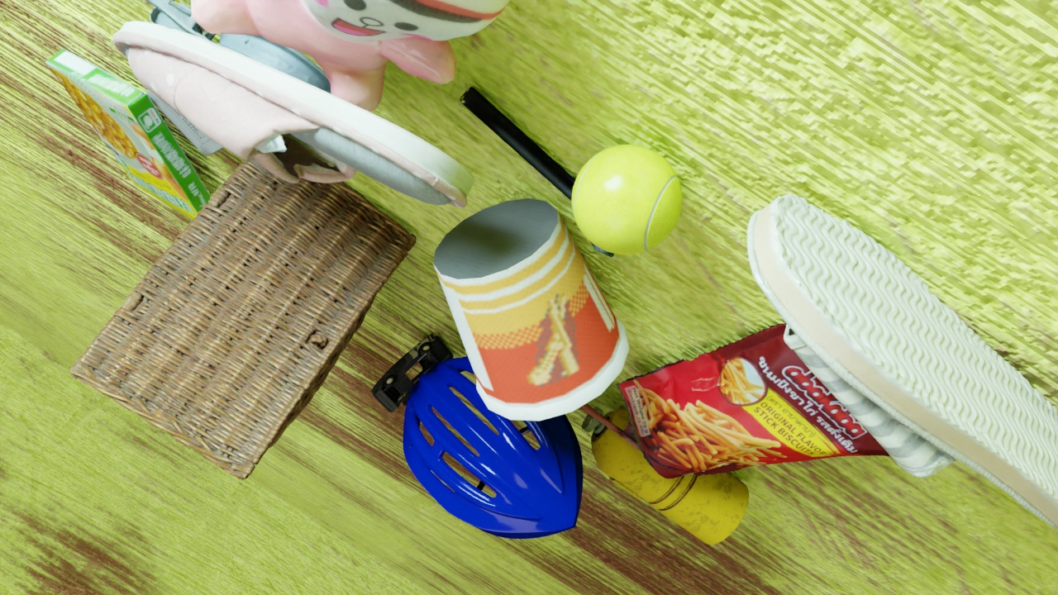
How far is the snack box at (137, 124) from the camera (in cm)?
75.7
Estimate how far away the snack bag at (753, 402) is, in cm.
59.6
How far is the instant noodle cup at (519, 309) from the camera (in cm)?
56.1
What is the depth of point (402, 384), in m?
0.802
